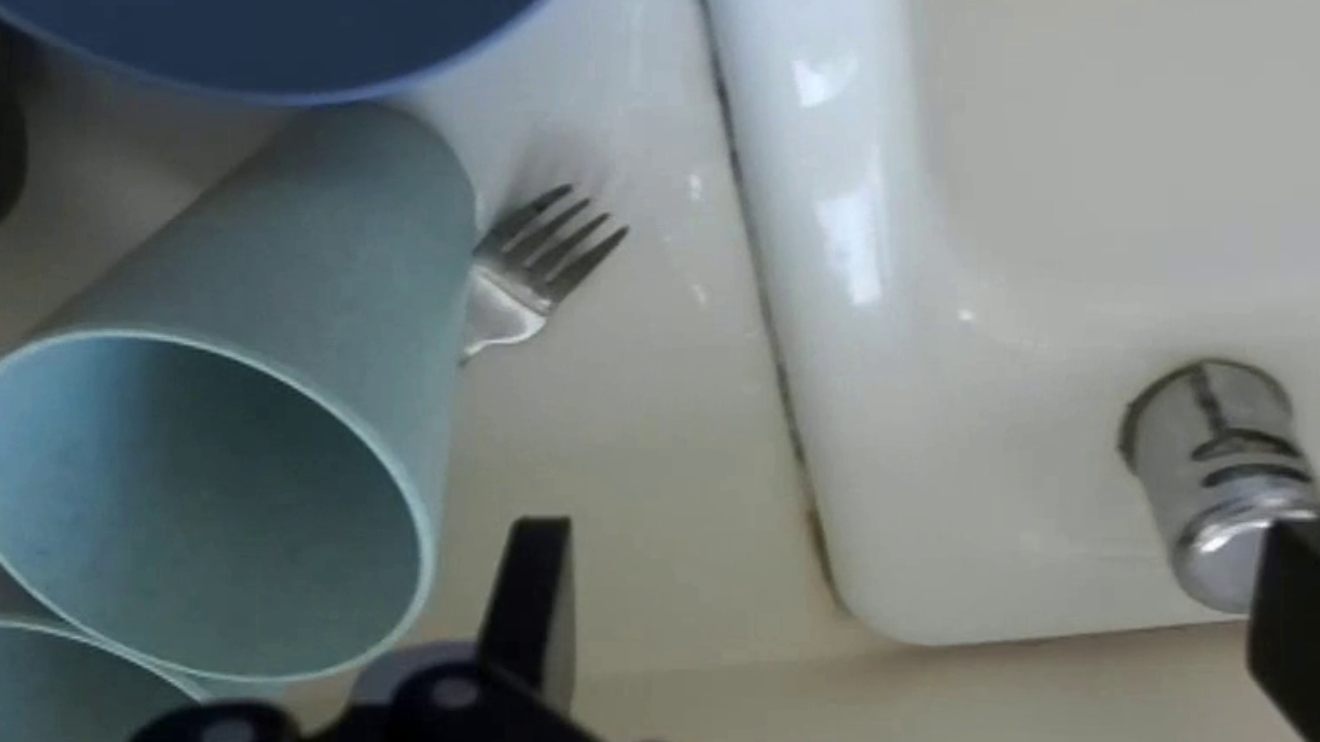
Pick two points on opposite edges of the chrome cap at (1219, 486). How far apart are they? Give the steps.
Physical span ~ 3.9 cm
Edges: (1153, 515), (1302, 451)
Apparent span = sqrt((1302 - 1153)**2 + (515 - 451)**2) = 162 px
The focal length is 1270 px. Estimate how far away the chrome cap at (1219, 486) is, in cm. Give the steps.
Depth = focal length * physical span / apparent span = 1270 * 3.9 / 162 = 30.6 cm
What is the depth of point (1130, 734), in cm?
39.1
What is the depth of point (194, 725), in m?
0.106
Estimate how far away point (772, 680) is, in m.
0.438
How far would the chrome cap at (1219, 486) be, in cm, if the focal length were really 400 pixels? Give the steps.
Depth = focal length * physical span / apparent span = 400 * 3.9 / 162 = 9.6 cm
